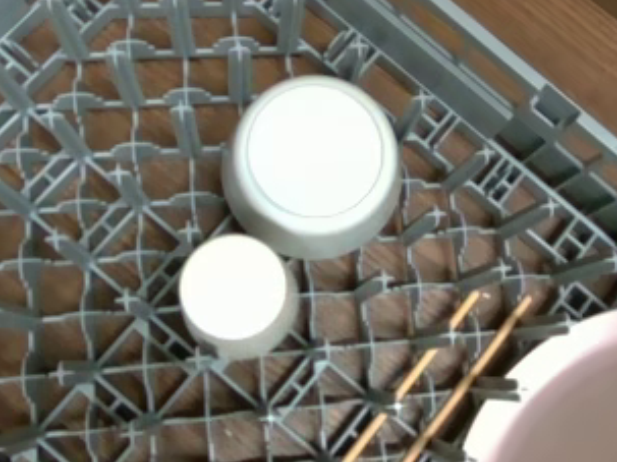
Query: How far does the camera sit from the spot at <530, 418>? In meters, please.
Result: About 0.412 m
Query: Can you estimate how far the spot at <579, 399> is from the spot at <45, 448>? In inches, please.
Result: About 13.4 in
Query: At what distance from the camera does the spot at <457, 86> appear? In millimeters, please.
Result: About 478 mm
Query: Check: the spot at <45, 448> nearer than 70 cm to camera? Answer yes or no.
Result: Yes
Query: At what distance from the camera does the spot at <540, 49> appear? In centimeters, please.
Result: About 53.5 cm
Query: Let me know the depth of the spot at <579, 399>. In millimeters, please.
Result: About 399 mm
